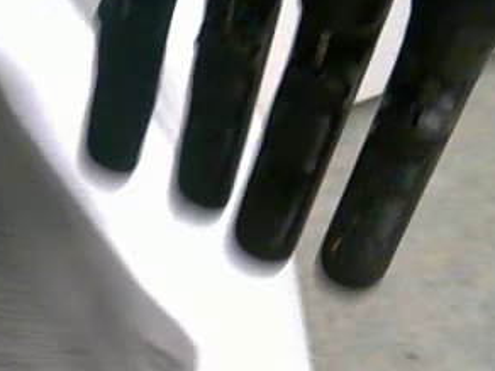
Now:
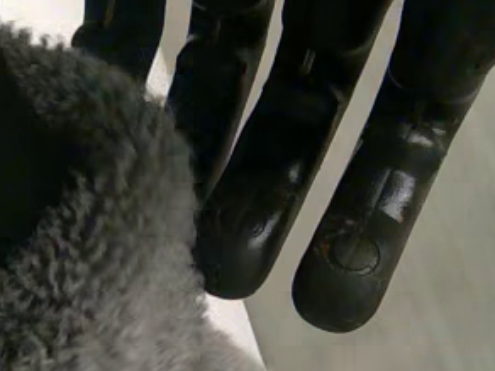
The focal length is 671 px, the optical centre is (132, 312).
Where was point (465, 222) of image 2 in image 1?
out of view
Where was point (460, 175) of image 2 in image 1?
out of view
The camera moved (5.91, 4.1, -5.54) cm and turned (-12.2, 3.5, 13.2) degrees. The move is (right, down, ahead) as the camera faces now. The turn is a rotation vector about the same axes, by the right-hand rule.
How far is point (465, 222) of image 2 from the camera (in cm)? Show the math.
Same point in image 1: out of view, so can't triangulate
Estimated depth ≈ 61.3 cm
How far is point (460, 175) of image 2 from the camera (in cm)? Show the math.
Same point in image 1: out of view, so can't triangulate
Estimated depth ≈ 62.4 cm
